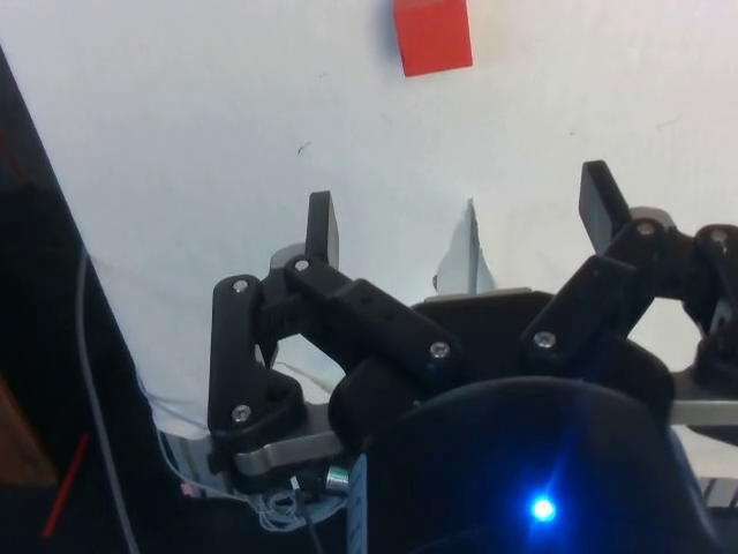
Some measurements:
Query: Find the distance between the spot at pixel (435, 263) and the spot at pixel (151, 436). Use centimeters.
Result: As the crow flies, the spot at pixel (435, 263) to the spot at pixel (151, 436) is 62.0 cm.
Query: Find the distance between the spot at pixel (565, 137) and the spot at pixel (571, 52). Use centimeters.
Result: As the crow flies, the spot at pixel (565, 137) to the spot at pixel (571, 52) is 7.3 cm.
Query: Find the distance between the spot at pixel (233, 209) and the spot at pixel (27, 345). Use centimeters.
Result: As the crow flies, the spot at pixel (233, 209) to the spot at pixel (27, 345) is 72.6 cm.
